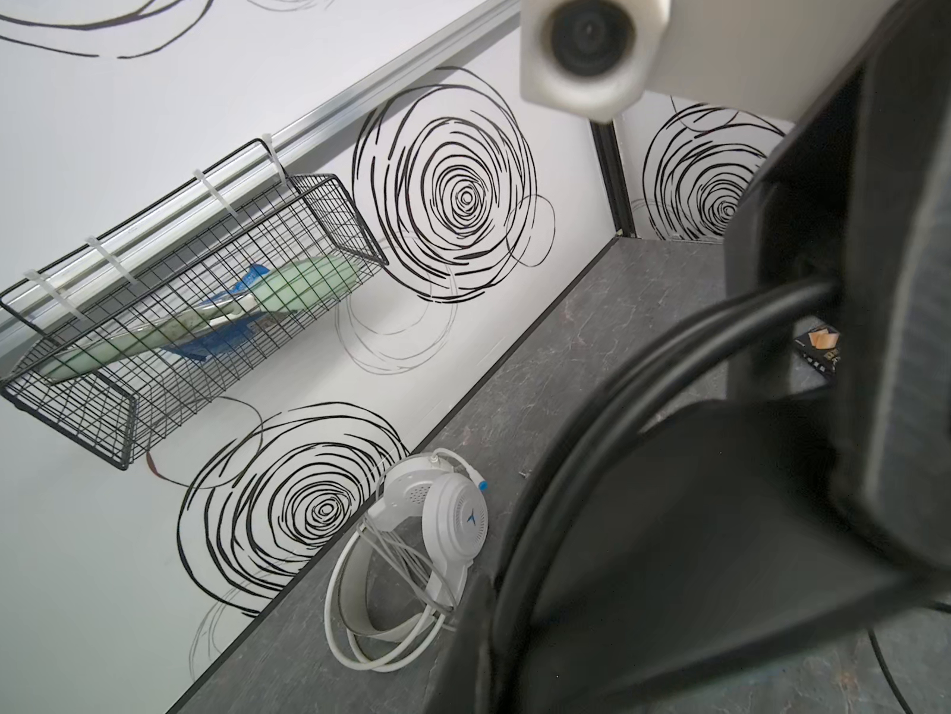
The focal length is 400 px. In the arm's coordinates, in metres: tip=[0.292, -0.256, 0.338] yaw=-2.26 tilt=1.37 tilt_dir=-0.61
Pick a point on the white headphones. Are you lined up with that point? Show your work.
White headphones: pixel (424, 474)
Where the gripper would land if lowered straight down: below the image
Gap right in the image ~ -0.210 m
Gap up in the image ~ 0.258 m
Image right, in the arm's axes = (cos(yaw), sin(yaw)) = (cos(-2.26), sin(-2.26)) = (-0.636, -0.772)
Image up, in the arm's axes = (-sin(yaw), cos(yaw)) = (0.772, -0.636)
Move = gap right * image right + gap up * image up = -0.210 * (-0.636, -0.772) + 0.258 * (0.772, -0.636) = (0.333, -0.002) m
Target = tip + move = (0.292, -0.256) + (0.333, -0.002) = (0.625, -0.258) m
Length of the move = sqrt(0.333**2 + (-0.002)**2) = 0.333 m
Lined up (within 0.02 m)? 0.333 >= 0.02, so no
